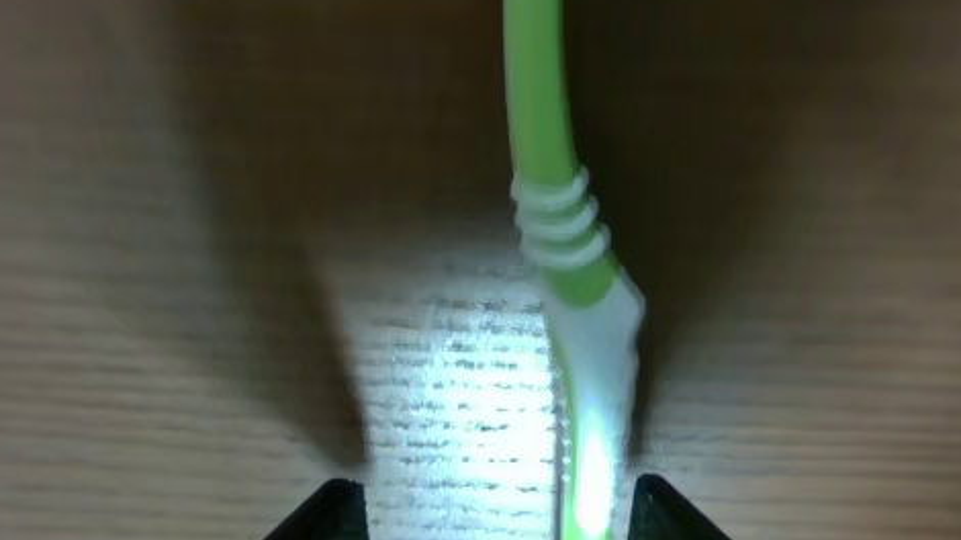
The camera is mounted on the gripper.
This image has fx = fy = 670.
From where the fingers are now, what move reaches the green toothbrush at (589, 293)? Give all three directions. Roughly is fine. Tell me briefly.
=> Shift 1 centimeter right, 4 centimeters up and 0 centimeters back.
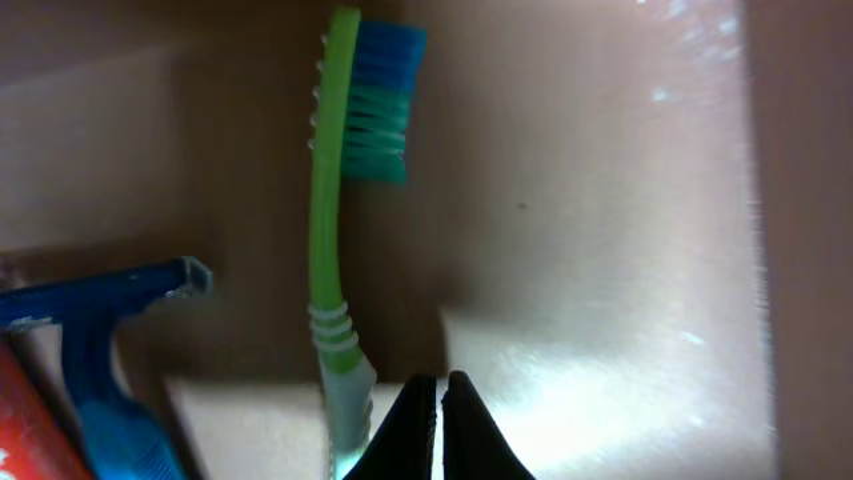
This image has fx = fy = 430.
From where the fingers are now, what move reaches the toothbrush at (375, 51)? Give all three directions. Roughly is fine. Tell me briefly.
=> Shift 1 centimeter left, 7 centimeters up and 2 centimeters forward.
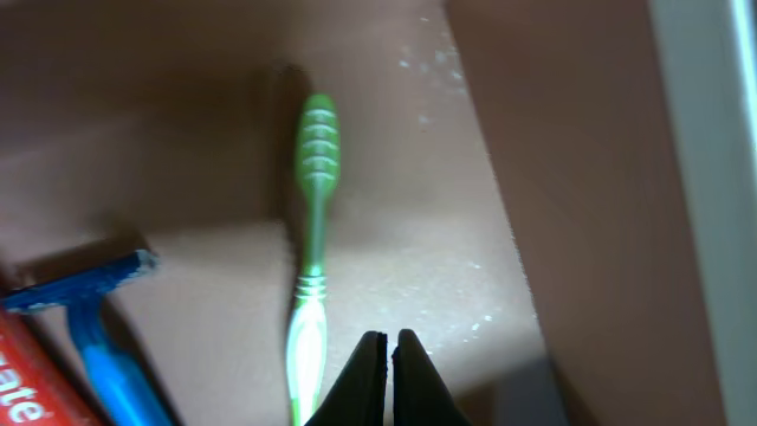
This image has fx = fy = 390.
From where the fingers are now, what move reaches the green toothbrush at (316, 157)? Give all three directions. Roughly is fine. Tell me briefly.
=> Shift 2 centimeters left, 4 centimeters up and 4 centimeters forward.
